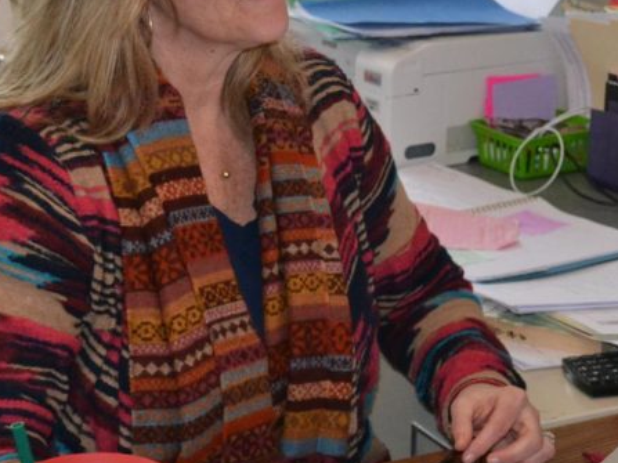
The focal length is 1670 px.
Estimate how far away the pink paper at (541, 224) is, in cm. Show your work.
Edge pixels: (518, 224), (565, 225)
True size ≈ 6.4 cm
Apparent size = √((565 - 518)² + (225 - 224)²) = 47 px
Distance = focal length · true size / apparent size = 1670 · 6.4 / 47 = 227.4 cm
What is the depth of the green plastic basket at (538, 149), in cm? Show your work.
Edge pixels: (474, 153), (587, 148)
True size ≈ 17.4 cm
Apparent size = √((587 - 474)² + (153 - 148)²) = 113 px
Distance = focal length · true size / apparent size = 1670 · 17.4 / 113 = 257.2 cm
